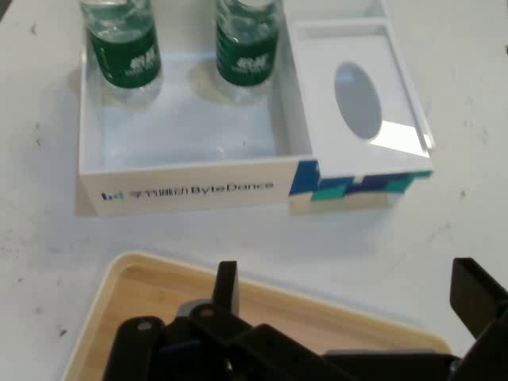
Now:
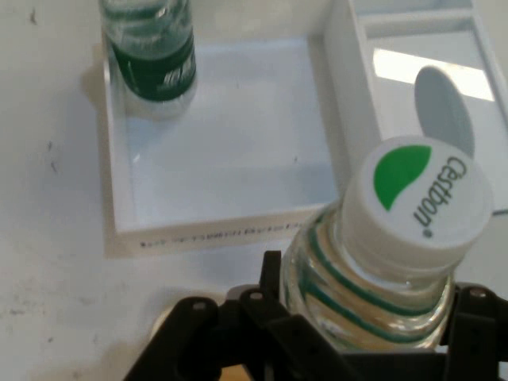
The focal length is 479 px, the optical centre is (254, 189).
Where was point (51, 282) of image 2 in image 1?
[26, 233]
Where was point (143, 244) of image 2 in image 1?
[104, 197]
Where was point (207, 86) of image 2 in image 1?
[173, 84]
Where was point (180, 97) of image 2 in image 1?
[146, 87]
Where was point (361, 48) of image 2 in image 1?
[293, 47]
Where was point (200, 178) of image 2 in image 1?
[161, 155]
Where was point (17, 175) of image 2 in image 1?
[6, 148]
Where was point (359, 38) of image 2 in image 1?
[292, 38]
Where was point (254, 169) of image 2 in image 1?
[208, 150]
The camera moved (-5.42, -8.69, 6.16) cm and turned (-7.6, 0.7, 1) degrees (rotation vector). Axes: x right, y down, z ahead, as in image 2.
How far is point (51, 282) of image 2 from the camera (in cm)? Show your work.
In image 1: (26, 233)
Lens distortion: small
Without the rotation = (26, 233) rotated by (7.6, -0.7, -1) degrees = (20, 173)
Parallax in y = 173 - 282 = -109 px
Pixels from centre = 173 - 189 = -16 px
Depth = (focal length * move down - pixels from centre * move ahead) / parallax = (479 * (-8.69) - (-16) * 6.16) / (-109) = (-4162.51 - (-98.56)) / (-109) = -4063.95 / (-109) = 37.3 cm
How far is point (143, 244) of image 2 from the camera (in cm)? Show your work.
In image 1: (104, 197)
Lens distortion: small
Without the rotation = (104, 197) rotated by (7.6, -0.7, -1) degrees = (96, 136)
Parallax in y = 136 - 244 = -108 px
Pixels from centre = 136 - 189 = -53 px
Depth = (focal length * move down - pixels from centre * move ahead) / parallax = (479 * (-8.69) - (-53) * 6.16) / (-108) = (-4162.51 - (-326.48)) / (-108) = -3836.03 / (-108) = 35.5 cm
